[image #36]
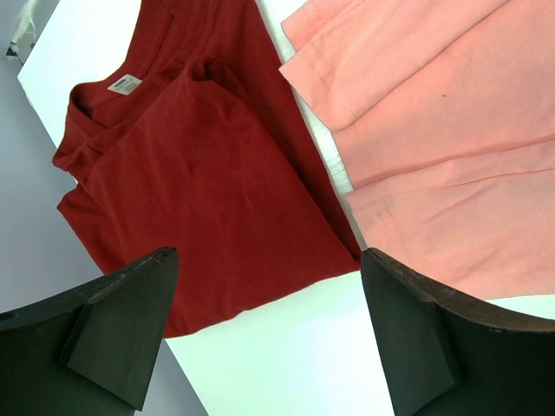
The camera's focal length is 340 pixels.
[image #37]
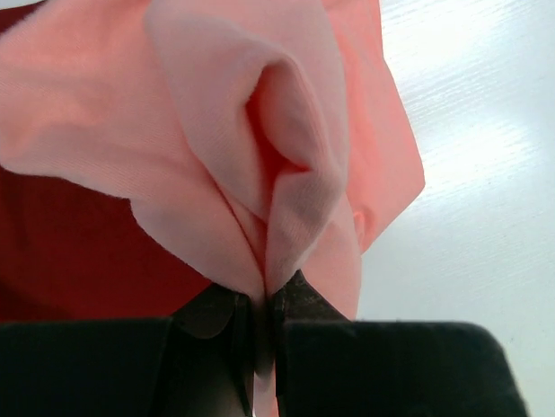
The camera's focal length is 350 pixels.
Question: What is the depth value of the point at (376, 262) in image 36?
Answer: 12.3 cm

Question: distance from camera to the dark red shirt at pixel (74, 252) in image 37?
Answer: 25.7 cm

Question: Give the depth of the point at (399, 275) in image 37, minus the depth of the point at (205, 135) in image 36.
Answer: 6.2 cm

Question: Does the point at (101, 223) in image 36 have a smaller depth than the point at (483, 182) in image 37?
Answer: no

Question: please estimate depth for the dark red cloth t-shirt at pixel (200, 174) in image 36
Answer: 28.0 cm

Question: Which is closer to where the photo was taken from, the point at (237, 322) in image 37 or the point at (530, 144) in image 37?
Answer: the point at (237, 322) in image 37

